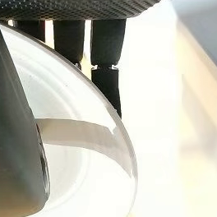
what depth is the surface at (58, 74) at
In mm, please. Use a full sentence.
The surface at (58, 74) is at a depth of 116 mm.
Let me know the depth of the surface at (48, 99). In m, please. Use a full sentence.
The camera sees the surface at (48, 99) at a depth of 0.128 m.
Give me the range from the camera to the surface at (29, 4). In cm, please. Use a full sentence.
The range from the camera to the surface at (29, 4) is 6.7 cm.
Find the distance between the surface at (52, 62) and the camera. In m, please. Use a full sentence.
The camera sees the surface at (52, 62) at a depth of 0.113 m.
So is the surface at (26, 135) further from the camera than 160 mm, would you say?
no
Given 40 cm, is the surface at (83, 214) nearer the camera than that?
yes
